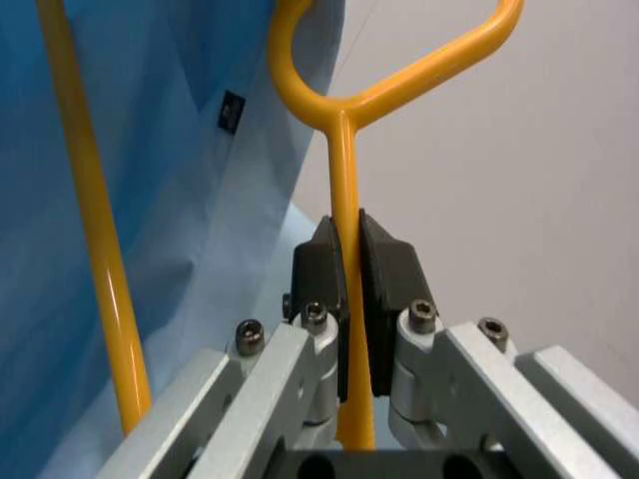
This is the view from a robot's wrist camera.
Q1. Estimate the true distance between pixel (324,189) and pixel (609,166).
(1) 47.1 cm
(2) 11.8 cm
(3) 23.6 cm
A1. (1)

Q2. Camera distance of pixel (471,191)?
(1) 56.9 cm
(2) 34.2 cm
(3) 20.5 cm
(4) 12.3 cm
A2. (1)

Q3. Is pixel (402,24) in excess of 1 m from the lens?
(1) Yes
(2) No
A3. (2)

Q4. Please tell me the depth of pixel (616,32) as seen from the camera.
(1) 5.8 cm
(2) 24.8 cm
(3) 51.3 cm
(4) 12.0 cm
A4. (3)

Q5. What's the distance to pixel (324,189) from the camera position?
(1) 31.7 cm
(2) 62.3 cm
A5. (2)

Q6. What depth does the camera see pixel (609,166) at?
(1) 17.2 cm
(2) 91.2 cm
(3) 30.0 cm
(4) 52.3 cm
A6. (4)

